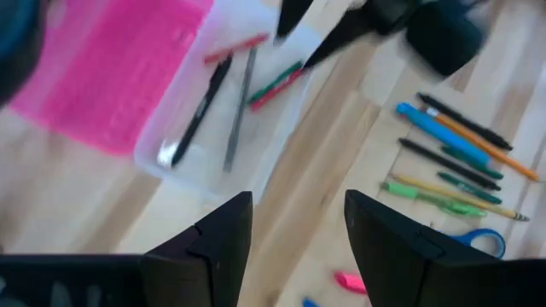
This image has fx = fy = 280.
forward gap from the gripper tips along the approach axis to the pink lid at (112, 69): 22.7 cm.
gripper lateral delta to the pink lid at (112, 69): Left by 19.5 cm.
gripper-frame up/down to the pink lid at (112, 69): Up by 4.2 cm.
